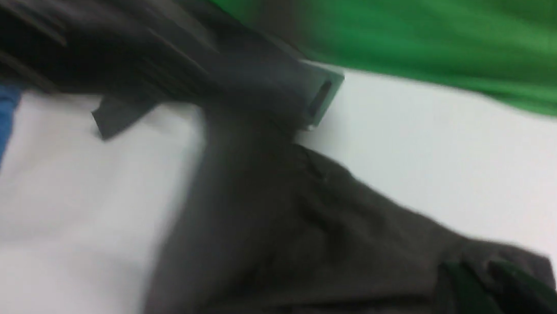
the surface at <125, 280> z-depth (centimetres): 49.3
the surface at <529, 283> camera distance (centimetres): 9.2
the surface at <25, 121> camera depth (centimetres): 71.7
